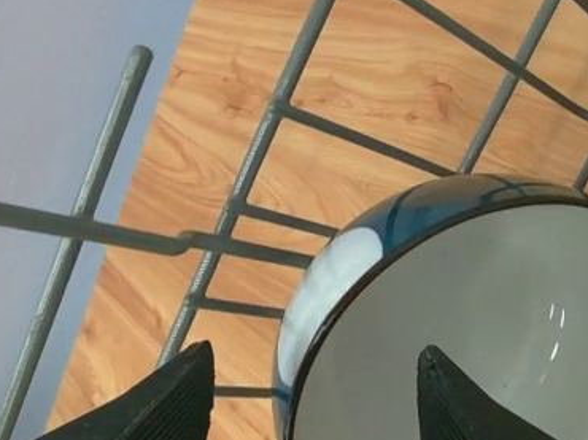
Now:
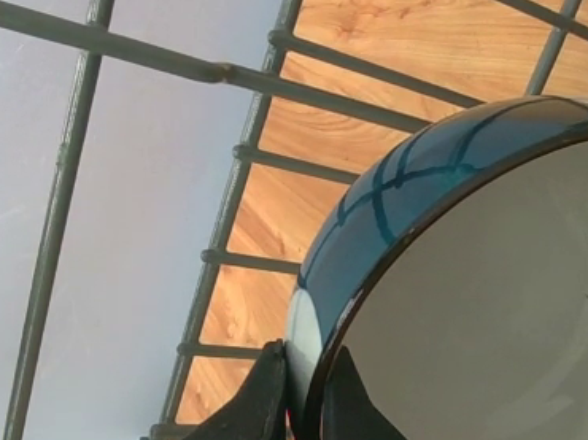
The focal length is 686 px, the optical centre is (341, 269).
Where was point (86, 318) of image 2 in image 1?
out of view
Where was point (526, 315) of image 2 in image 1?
out of view
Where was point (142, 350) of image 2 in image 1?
out of view
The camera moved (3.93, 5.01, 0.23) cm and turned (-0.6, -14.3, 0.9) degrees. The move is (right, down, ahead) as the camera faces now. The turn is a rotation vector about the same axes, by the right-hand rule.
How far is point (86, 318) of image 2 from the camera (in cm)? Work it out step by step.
In image 1: out of view, so can't triangulate
Depth ~ 65.8 cm
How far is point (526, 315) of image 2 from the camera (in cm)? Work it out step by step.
In image 1: out of view, so can't triangulate
Depth ~ 16.5 cm
